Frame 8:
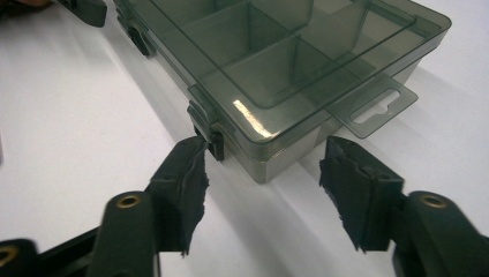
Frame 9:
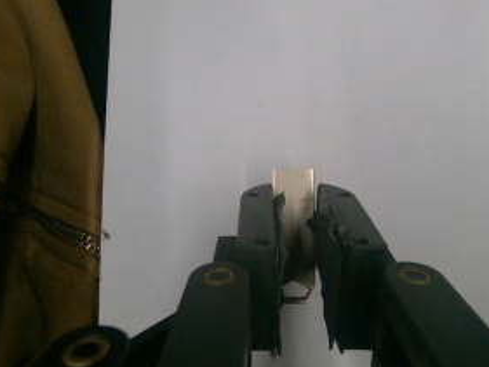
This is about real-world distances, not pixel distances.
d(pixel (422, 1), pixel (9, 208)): 18.4 centimetres
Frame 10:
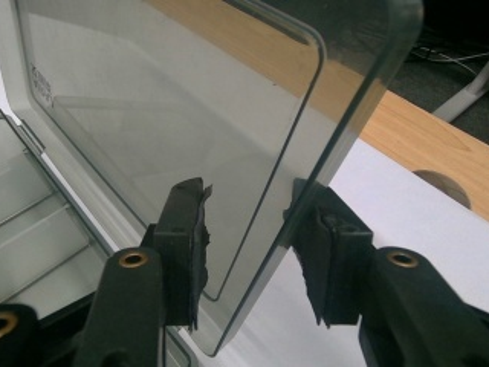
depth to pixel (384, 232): 21.6 centimetres
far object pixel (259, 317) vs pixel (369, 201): Pixel (369, 201)
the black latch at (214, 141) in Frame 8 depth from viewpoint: 12.7 centimetres
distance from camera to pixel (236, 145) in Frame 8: 11.6 centimetres
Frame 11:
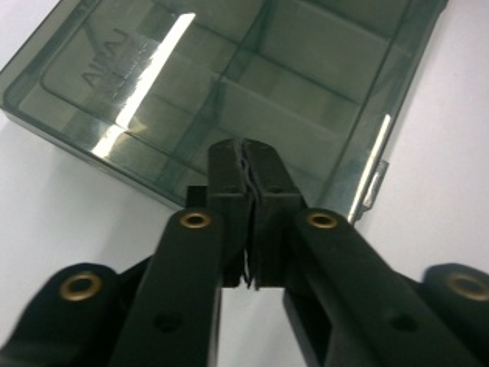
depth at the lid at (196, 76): 13.1 centimetres
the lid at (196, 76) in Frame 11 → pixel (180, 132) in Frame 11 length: 2.6 centimetres
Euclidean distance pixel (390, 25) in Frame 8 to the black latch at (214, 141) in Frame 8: 12.9 centimetres
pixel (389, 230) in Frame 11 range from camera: 16.6 centimetres
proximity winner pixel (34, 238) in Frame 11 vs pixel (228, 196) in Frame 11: Pixel (228, 196) in Frame 11
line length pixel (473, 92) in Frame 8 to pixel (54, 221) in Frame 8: 26.6 centimetres
